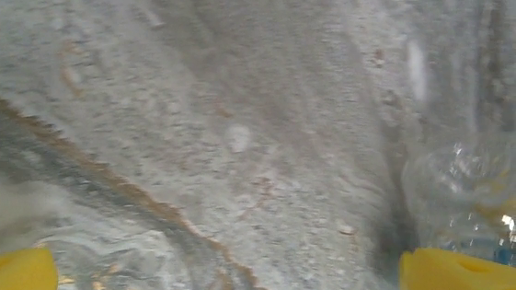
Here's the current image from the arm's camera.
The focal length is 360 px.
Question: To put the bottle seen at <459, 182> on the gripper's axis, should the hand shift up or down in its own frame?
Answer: Move the gripper down.

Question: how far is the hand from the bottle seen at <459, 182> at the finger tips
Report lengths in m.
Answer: About 0.197 m from the bottle seen at <459, 182>.

